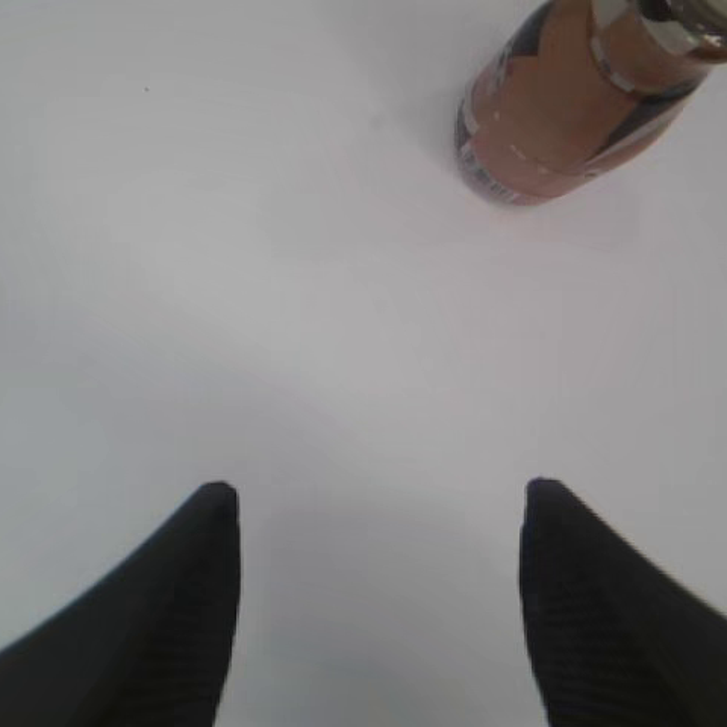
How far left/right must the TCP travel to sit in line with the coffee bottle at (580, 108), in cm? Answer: right 5.8 cm
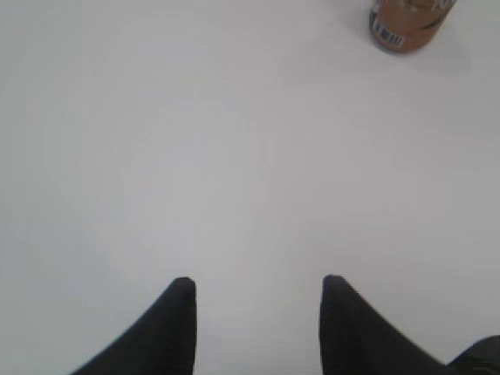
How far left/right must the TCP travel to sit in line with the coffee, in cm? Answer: right 11.2 cm
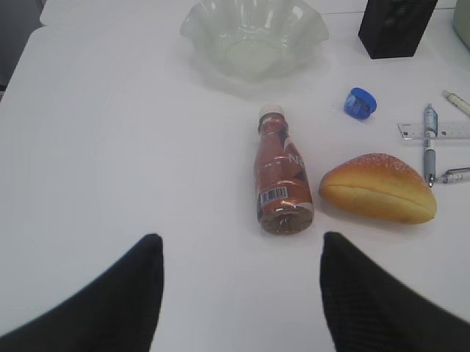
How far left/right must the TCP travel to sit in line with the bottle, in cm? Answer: right 4.2 cm
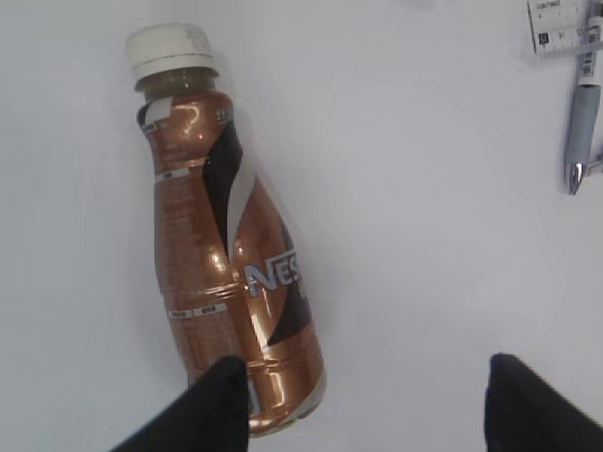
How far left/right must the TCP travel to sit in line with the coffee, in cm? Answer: left 5.2 cm
